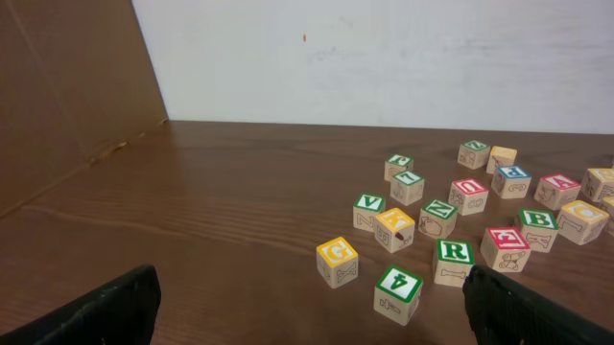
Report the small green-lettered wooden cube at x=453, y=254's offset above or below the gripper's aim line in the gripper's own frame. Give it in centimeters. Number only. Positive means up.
-11.7
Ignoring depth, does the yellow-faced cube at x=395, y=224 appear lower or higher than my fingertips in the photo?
higher
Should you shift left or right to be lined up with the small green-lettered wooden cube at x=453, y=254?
right
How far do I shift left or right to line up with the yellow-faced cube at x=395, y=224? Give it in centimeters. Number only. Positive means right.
+8.9
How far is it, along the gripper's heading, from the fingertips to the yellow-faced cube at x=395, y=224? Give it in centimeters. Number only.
19.3
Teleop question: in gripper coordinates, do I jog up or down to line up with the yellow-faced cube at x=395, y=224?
down
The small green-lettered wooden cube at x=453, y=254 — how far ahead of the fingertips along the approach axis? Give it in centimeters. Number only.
14.8
